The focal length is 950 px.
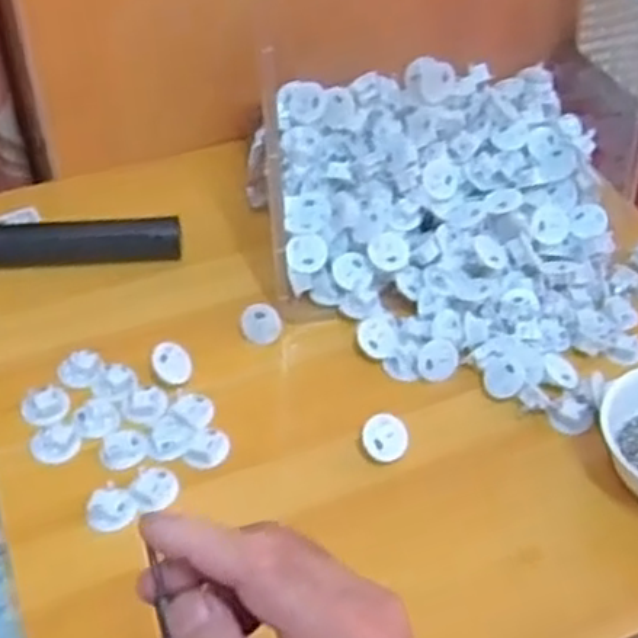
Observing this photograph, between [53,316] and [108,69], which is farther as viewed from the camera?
[108,69]

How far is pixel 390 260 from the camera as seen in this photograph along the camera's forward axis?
74.2 cm

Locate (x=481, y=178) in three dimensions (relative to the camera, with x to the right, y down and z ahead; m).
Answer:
(0.137, -0.118, 0.786)

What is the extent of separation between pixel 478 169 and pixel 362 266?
0.435ft

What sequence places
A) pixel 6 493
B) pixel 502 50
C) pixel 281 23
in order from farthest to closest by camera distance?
pixel 502 50
pixel 281 23
pixel 6 493

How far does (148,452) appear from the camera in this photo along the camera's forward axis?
2.173 ft

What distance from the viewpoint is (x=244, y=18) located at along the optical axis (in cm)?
88.9

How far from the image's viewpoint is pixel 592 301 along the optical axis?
0.766m

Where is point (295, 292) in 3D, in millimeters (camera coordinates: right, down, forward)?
(-18, -21, 752)

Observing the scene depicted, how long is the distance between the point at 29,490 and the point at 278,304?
0.764 ft

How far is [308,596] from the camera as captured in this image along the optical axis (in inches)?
12.73

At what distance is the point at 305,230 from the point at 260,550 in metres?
0.460

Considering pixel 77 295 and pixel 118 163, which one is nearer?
pixel 77 295

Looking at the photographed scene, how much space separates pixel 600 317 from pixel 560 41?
1.249 ft

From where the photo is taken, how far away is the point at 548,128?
2.636 feet

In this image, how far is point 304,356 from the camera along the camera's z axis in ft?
2.475

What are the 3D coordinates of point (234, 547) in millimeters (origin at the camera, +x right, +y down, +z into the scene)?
(-28, 78, 328)

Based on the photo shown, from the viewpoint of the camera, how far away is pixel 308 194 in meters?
0.774

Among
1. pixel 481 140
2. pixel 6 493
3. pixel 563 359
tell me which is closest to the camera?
pixel 6 493

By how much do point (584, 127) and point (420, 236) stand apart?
0.567 ft

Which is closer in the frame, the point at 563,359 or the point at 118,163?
the point at 563,359

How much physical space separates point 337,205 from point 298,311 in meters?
0.092

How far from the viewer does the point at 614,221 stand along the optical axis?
31.05 inches
